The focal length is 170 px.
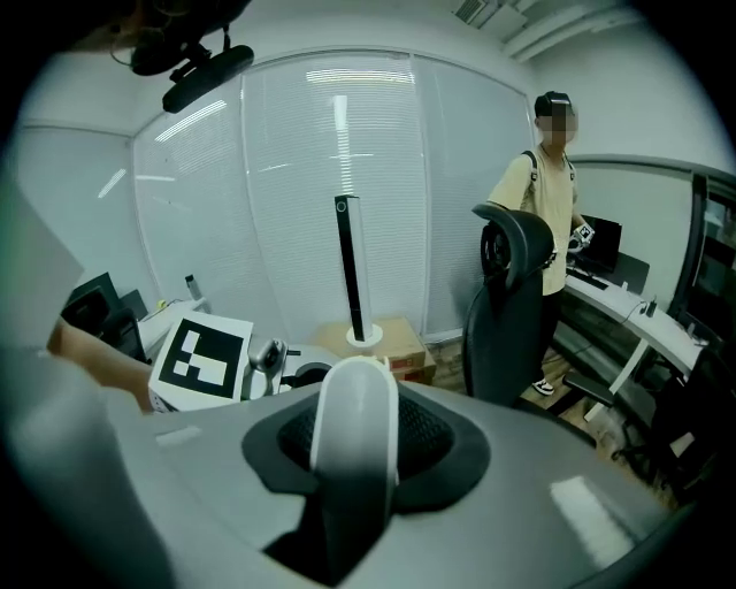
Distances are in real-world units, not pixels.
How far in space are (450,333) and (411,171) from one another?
55.48 inches

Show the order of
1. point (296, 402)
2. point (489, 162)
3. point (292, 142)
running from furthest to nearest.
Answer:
point (489, 162), point (292, 142), point (296, 402)

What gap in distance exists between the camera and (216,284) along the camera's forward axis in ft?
3.59

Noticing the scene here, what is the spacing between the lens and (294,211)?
1.00 m

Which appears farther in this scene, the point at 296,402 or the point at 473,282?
the point at 473,282

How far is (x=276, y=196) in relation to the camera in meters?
0.94

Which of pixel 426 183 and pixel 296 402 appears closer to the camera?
pixel 296 402

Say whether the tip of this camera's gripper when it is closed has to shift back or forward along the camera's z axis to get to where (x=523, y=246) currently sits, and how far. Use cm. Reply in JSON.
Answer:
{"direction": "forward", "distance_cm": 8.2}

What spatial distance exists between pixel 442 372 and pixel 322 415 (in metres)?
1.43

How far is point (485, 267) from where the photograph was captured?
36.3 cm

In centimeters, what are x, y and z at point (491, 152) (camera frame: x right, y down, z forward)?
(96.2, -109.6, 93.7)

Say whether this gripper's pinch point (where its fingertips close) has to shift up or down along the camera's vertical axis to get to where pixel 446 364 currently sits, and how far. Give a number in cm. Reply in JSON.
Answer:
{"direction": "down", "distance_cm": 52.3}

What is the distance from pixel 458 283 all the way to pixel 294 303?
131.9 cm

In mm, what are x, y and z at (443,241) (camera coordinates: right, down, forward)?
(565, -395, 1190)

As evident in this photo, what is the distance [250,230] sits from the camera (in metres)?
1.00

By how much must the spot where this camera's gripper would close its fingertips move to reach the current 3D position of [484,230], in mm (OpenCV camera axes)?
(284, -203, 242)

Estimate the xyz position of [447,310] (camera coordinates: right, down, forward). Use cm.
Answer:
(71.9, 13.7, 145.0)

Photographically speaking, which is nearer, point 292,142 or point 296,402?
point 296,402

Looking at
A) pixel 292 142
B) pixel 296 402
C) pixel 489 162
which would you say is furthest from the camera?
pixel 489 162

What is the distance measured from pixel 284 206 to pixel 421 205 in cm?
90.1

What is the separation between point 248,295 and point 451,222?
159.8 centimetres

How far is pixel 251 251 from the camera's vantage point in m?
1.05

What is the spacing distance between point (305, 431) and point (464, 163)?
1.53 meters

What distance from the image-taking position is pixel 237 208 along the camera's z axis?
92.6 cm

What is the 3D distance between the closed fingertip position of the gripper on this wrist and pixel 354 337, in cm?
106.8

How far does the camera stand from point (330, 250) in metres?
1.13

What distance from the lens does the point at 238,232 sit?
98.9 centimetres
